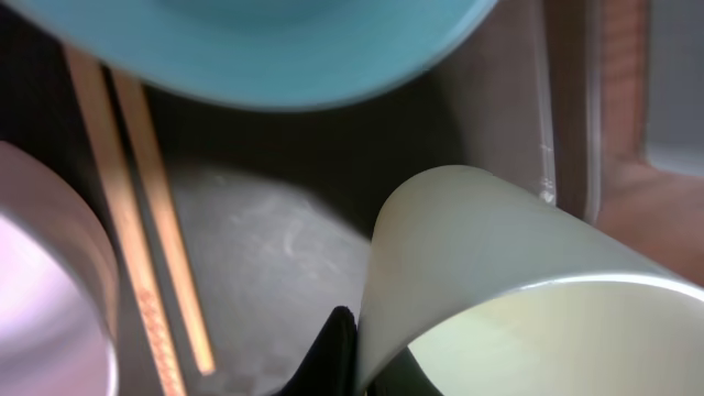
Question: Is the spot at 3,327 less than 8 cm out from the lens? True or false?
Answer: False

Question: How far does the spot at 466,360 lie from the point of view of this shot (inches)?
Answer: 5.0 in

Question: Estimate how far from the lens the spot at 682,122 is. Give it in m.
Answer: 0.162 m

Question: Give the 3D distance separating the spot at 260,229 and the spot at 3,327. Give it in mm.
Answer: 90 mm

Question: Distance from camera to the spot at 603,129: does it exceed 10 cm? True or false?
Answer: True

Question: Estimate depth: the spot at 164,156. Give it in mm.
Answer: 117 mm

